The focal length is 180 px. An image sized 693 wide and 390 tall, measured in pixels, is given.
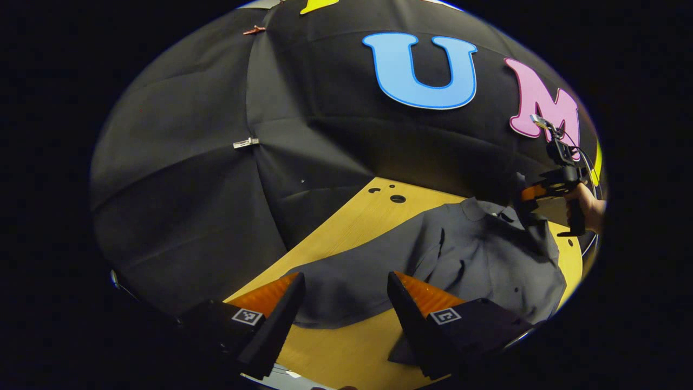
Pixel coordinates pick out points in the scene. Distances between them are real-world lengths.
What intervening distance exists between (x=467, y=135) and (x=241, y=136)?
753mm

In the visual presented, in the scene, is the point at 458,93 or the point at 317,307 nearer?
the point at 317,307

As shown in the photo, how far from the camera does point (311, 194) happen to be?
713 mm

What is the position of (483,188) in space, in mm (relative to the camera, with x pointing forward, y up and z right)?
(464, 44, 475)

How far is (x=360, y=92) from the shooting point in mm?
453

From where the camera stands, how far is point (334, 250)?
0.35 m

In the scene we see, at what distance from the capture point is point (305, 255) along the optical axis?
34.0 centimetres

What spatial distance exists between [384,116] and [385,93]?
87mm

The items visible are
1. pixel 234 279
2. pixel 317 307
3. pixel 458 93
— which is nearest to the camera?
pixel 317 307

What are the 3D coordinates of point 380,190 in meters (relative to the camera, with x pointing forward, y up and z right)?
(0.603, 0.036, 0.120)

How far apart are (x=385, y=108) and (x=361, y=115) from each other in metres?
0.09

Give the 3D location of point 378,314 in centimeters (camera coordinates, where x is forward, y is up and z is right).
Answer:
(21.5, -20.9, 5.2)

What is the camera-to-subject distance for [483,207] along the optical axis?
1.480 feet

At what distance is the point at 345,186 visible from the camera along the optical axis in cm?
71.9

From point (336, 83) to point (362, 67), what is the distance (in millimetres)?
112

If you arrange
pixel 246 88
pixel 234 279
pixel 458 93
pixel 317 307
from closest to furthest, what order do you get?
1. pixel 317 307
2. pixel 458 93
3. pixel 246 88
4. pixel 234 279

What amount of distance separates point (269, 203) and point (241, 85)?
0.58 meters

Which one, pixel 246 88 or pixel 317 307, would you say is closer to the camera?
pixel 317 307

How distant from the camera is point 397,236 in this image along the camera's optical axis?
1.272ft

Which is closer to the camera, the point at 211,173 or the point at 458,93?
the point at 458,93

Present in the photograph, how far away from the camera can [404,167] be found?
1.966 feet

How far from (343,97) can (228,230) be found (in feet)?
2.24

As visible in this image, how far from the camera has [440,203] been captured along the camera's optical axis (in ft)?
1.69
